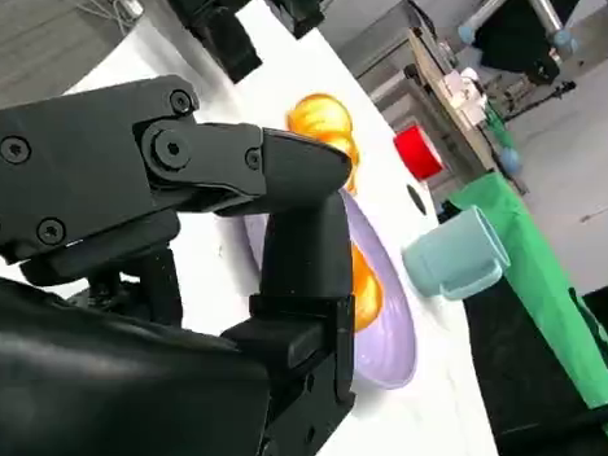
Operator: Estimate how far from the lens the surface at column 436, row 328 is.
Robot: Maybe 0.56 meters.
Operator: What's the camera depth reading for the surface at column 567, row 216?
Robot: Approximately 2.43 meters.
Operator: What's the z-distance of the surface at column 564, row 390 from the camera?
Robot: Depth: 0.79 meters.
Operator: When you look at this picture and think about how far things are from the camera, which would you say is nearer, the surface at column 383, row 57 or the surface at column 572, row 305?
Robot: The surface at column 572, row 305 is closest.
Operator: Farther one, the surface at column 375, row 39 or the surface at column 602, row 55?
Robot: The surface at column 602, row 55 lies farther out.
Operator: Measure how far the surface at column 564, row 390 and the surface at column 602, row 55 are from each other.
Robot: My estimate is 3.02 meters.
